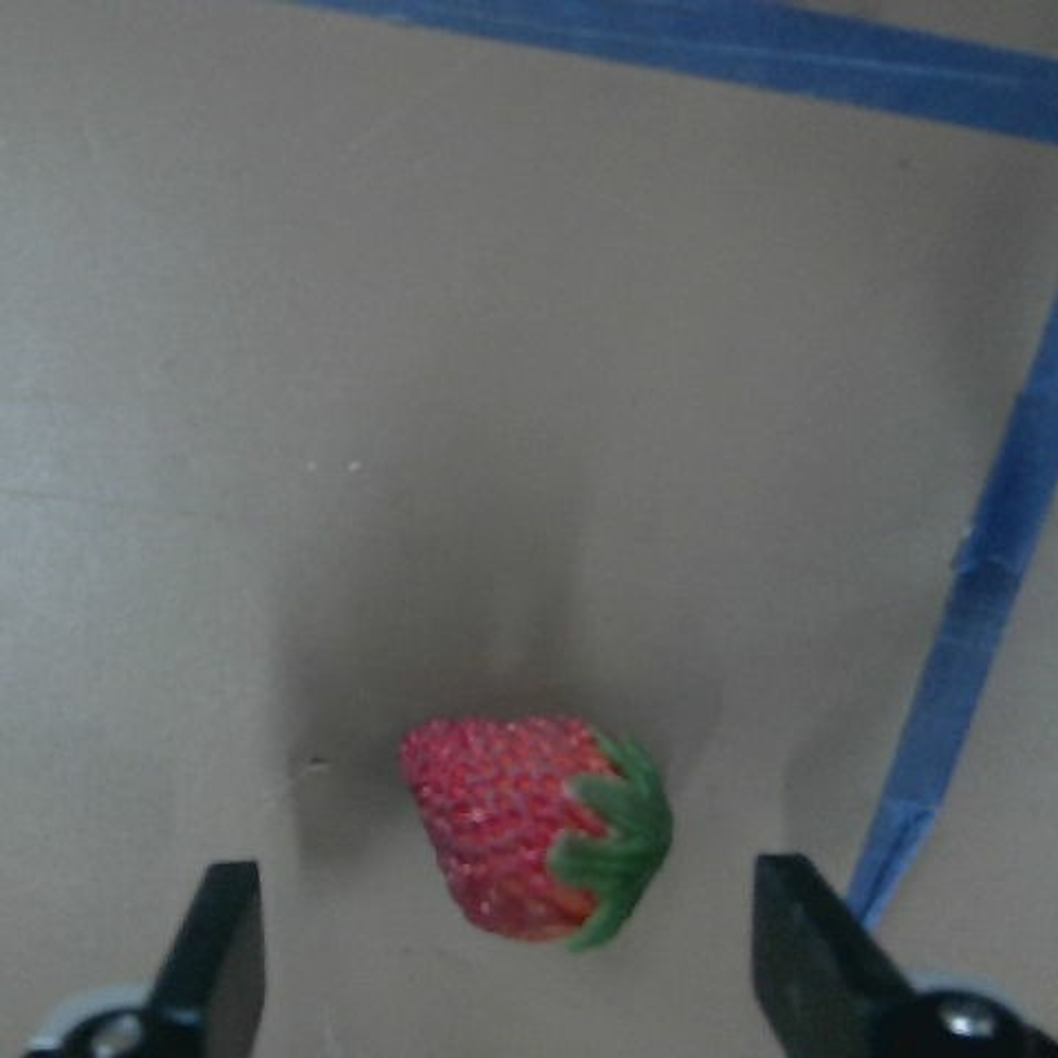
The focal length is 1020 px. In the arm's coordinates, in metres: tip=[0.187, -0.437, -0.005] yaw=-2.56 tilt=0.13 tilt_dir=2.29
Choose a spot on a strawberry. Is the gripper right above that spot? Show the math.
Strawberry: pixel (547, 821)
Where the gripper would land: (501, 885)
Offset right in the picture: about 0.004 m
Offset up in the picture: about 0.026 m
Picture right, in the arm's axes = (cos(yaw), sin(yaw)) = (cos(-2.56), sin(-2.56)) = (-0.836, -0.549)
Picture up, in the arm's axes = (-sin(yaw), cos(yaw)) = (0.549, -0.836)
Move = offset right * picture right + offset up * picture up = 0.004 * (-0.836, -0.549) + 0.026 * (0.549, -0.836) = (0.011, -0.024) m
New position = tip + move = (0.187, -0.437) + (0.011, -0.024) = (0.198, -0.461) m
Length of the move = sqrt(0.011^2 + (-0.024)^2) = 0.026 m
Lined up (within 0.02 m)? 0.026 >= 0.02, so no
